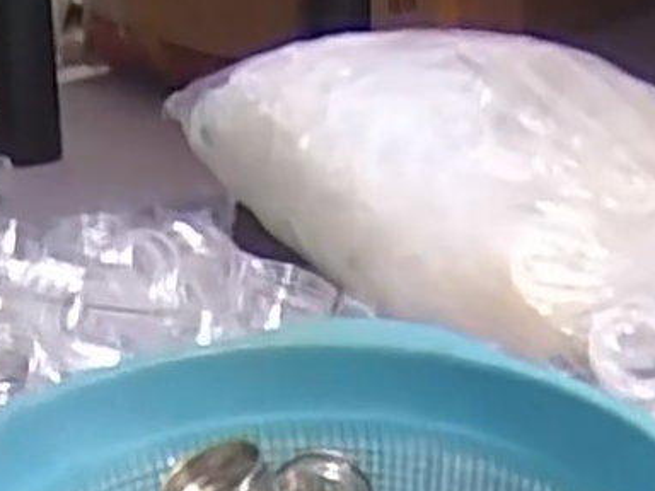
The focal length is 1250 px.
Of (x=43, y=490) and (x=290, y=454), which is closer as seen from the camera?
(x=43, y=490)

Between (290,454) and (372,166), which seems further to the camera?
(372,166)

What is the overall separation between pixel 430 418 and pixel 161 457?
112 millimetres

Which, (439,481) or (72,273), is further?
(72,273)

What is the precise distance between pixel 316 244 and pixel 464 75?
167 millimetres

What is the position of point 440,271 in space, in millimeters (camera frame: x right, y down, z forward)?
(73, 17, 816)

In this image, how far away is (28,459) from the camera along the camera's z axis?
0.474 meters

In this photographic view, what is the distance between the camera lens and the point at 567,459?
48.4cm

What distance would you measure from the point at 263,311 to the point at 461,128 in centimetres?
23.3

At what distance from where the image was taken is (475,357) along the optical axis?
20.13 inches

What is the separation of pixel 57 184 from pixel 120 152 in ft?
0.407

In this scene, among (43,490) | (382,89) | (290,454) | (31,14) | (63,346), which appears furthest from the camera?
(31,14)

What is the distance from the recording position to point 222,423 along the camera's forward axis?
1.719 ft

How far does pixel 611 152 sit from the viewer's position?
85.1 cm

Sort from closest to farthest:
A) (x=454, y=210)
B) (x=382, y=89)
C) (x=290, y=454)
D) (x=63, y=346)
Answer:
(x=290, y=454)
(x=63, y=346)
(x=454, y=210)
(x=382, y=89)

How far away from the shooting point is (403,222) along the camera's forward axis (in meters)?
0.838

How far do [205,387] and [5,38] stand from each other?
2.613ft

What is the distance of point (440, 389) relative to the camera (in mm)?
513

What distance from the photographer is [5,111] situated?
51.07 inches

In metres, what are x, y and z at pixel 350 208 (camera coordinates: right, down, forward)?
(0.016, -0.026, 0.870)

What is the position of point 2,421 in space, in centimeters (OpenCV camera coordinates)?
(-12.0, 6.5, 46.3)

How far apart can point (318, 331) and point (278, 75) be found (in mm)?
501

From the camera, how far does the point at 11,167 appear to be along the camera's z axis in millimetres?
1165
